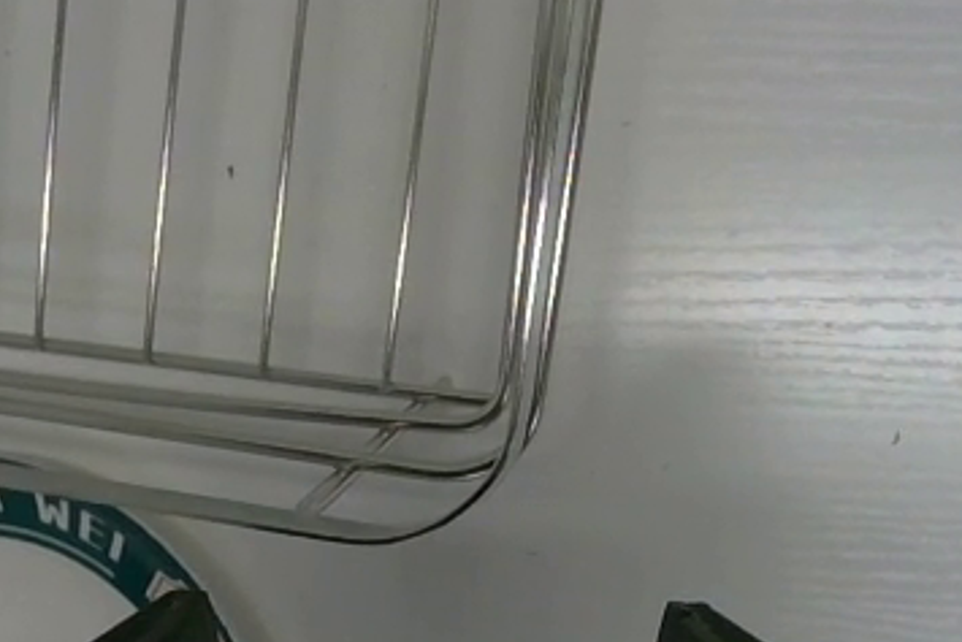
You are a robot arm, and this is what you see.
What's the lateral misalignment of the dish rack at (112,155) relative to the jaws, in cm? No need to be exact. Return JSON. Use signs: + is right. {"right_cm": -8}
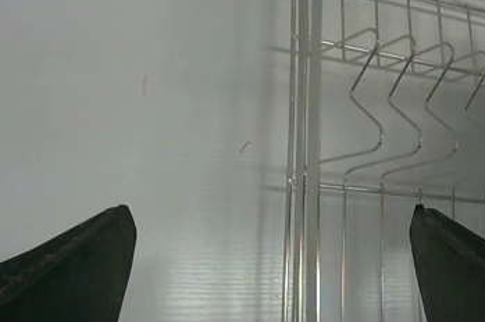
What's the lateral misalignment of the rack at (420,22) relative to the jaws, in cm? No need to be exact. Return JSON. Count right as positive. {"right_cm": 12}
